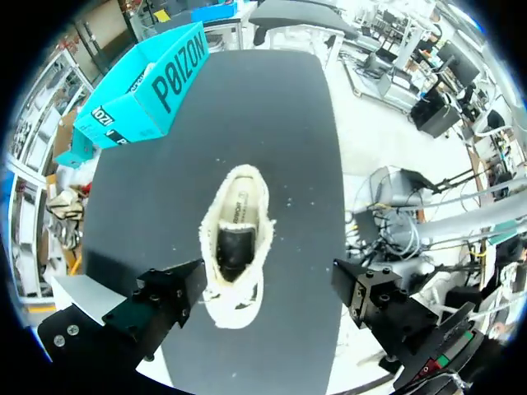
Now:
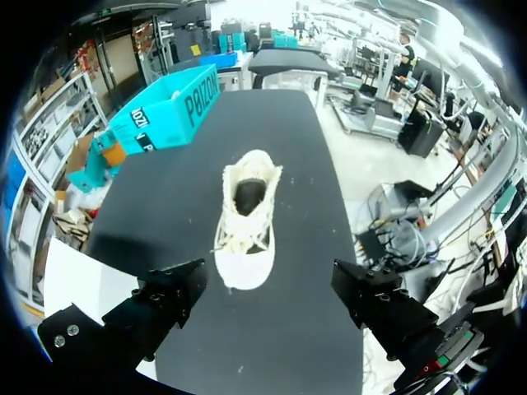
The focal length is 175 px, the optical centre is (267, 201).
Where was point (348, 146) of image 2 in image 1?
[356, 111]
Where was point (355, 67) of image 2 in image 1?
[373, 28]
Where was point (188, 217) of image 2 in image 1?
[171, 244]
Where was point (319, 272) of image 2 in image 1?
[304, 308]
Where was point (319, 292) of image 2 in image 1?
[301, 325]
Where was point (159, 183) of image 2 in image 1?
[136, 194]
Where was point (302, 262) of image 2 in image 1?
[288, 299]
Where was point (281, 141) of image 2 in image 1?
[280, 134]
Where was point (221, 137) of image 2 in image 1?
[203, 125]
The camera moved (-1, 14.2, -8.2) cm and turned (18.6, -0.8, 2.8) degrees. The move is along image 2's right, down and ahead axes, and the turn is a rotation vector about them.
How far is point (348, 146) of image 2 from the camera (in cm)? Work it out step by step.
Same point in image 1: (356, 111)
Lens distortion: too large to triangulate
Depth by eye: about 159.6 cm
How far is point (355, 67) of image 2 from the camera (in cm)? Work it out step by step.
Same point in image 1: (373, 28)
Lens distortion: too large to triangulate
Depth by eye: about 252.1 cm
